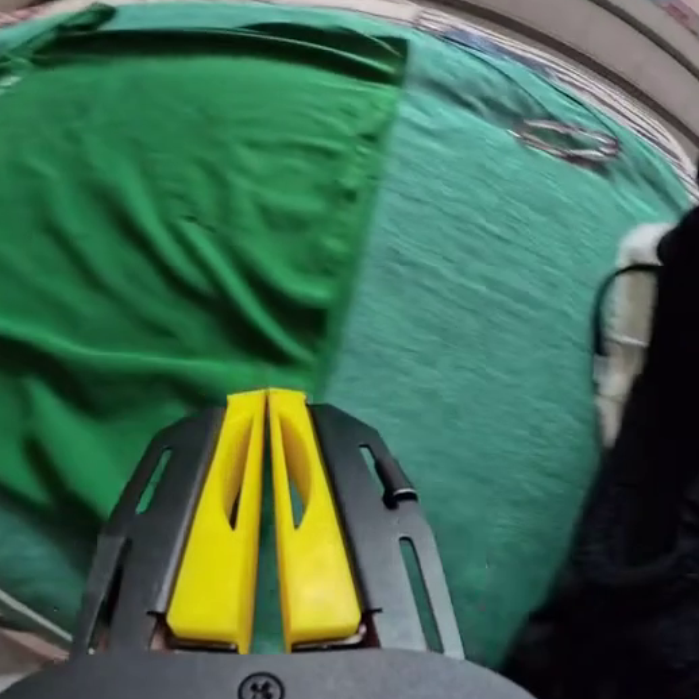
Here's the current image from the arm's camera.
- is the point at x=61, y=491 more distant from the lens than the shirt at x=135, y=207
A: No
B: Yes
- A: No
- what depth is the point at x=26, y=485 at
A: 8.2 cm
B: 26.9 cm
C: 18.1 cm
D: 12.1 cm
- C: 18.1 cm
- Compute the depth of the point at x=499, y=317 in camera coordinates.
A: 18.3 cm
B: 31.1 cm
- B: 31.1 cm
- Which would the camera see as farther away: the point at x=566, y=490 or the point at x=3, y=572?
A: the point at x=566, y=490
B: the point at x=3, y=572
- A: the point at x=566, y=490
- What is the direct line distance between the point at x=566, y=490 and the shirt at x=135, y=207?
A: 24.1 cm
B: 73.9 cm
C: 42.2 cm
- C: 42.2 cm
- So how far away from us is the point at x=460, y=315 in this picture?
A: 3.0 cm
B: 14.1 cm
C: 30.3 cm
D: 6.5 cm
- C: 30.3 cm
